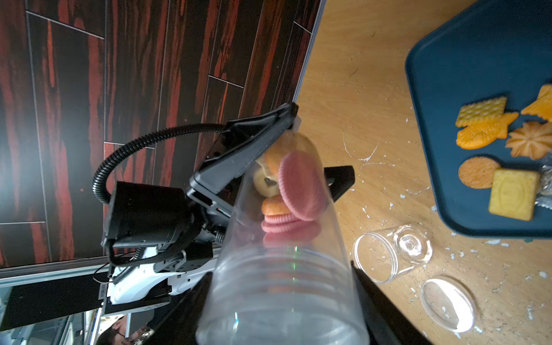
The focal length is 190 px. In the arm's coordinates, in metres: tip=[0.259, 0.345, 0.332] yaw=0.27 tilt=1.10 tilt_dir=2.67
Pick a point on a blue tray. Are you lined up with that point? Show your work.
Blue tray: at (486, 56)
Spot straight below the gripper: (466, 236)
Gap right in the image ≈ 0.051 m
Gap up in the image ≈ 0.233 m
Image right, in the arm's axes = (cos(yaw), sin(yaw)) = (cos(0.27), sin(0.27)) = (0.964, 0.267)
Image up, in the arm's axes = (-sin(yaw), cos(yaw)) = (-0.267, 0.964)
Move = gap right × image right + gap up × image up = 0.051 × (0.964, 0.267) + 0.233 × (-0.267, 0.964) = (-0.013, 0.238) m
New position = tip + move = (0.259, 0.345) + (-0.013, 0.238) = (0.246, 0.583) m
Length of the move = √((-0.013)² + 0.238²) = 0.238 m
Lined up (within 0.02 m)? 0.238 ≥ 0.02, so no
